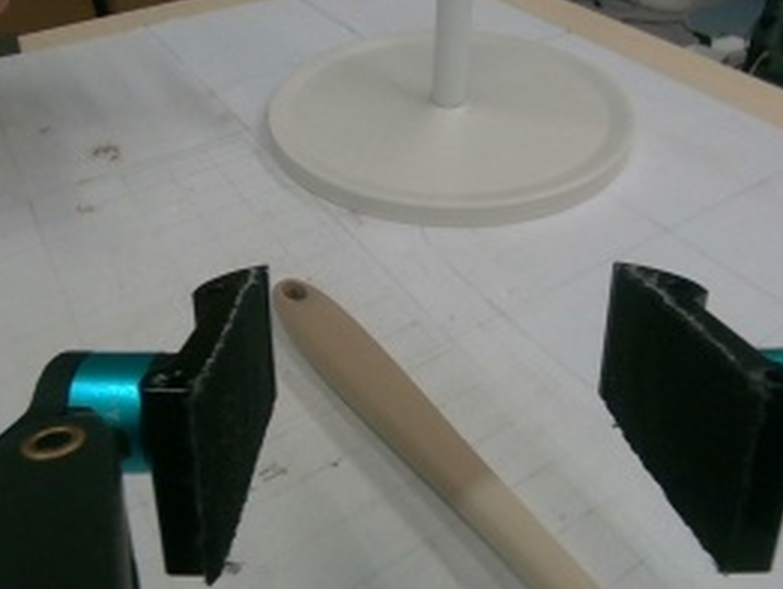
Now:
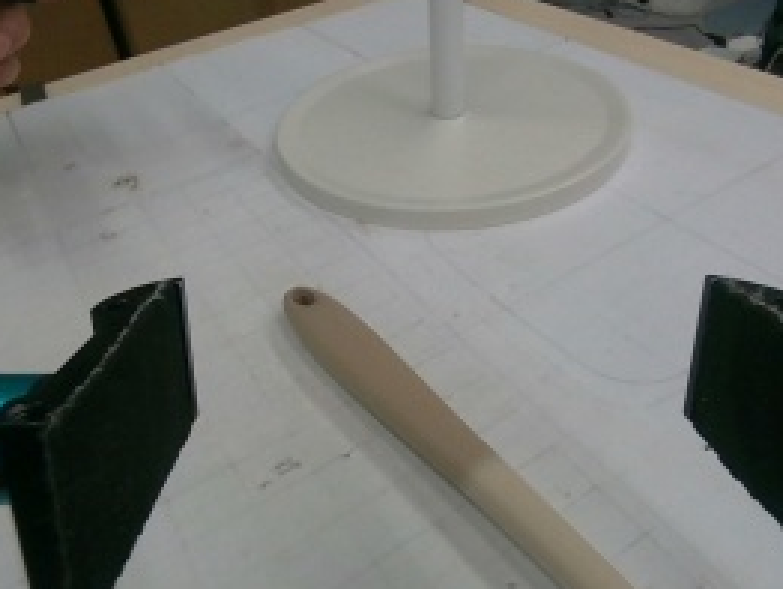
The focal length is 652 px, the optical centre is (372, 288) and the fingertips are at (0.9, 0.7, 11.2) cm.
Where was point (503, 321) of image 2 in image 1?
[500, 327]
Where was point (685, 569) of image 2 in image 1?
out of view
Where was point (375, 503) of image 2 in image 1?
[364, 516]
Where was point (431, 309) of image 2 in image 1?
[426, 310]
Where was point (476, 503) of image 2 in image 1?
[470, 521]
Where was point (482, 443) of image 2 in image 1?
[476, 458]
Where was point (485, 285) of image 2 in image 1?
[482, 288]
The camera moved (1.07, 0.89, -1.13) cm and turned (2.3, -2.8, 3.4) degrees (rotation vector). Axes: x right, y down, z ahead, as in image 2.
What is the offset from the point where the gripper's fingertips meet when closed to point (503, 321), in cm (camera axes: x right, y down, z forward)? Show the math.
Same point in image 1: (500, 327)
Lens distortion: small
Without the rotation = (500, 327) rotated by (-2.3, 2.8, -3.4) degrees = (537, 345)
Shift in x = 537 - 503 = 34 px
Pixels from centre = 537 - 372 = 165 px
Depth = (focal length × move right - pixels from centre × move ahead) / shift = (652 × 1.07 - 165 × (-1.13)) / 34 = (697.64 - (-186.45)) / 34 = 884.09 / 34 = 26.0 cm
Right of the camera = (x - centre x) × depth / focal length = (503 - 372) × 26.0 / 652 = 5.2 cm
Down from the camera = (y - centre y) × depth / focal length = (321 - 288) × 26.0 / 652 = 1.3 cm
From the fingertips = (right, down, depth) - fingertips = (5.2, 1.3, 26.0) - (0.9, 0.7, 11.2) = (4.3, 0.6, 14.8) cm
Would the fingertips close on that exact spot? no
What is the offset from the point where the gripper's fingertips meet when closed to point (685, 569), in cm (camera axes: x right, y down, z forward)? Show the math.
Same point in image 1: out of view, so can't triangulate
Estimated depth ≈ 18.2 cm
Right of the camera = (x - centre x) × depth / focal length = (685 - 372) × 18.2 / 652 = 8.7 cm
Down from the camera = (y - centre y) × depth / focal length = (569 - 288) × 18.2 / 652 = 7.8 cm
From the fingertips = (right, down, depth) - fingertips = (8.7, 7.8, 18.2) - (0.9, 0.7, 11.2) = (7.8, 7.1, 7.0) cm
Would the fingertips close on that exact spot? no
